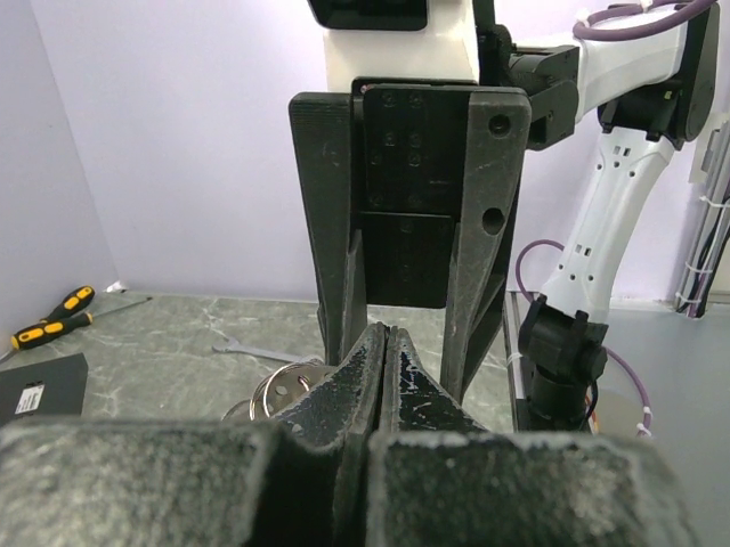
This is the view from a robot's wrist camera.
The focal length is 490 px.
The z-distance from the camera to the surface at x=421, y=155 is 18.3 centimetres.
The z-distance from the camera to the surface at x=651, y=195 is 71.5 centimetres.
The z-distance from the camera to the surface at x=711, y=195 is 67.2 centimetres.
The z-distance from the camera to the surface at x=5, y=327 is 74.9 centimetres.
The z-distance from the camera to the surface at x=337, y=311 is 17.9 centimetres.
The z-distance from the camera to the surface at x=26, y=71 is 76.4 centimetres.
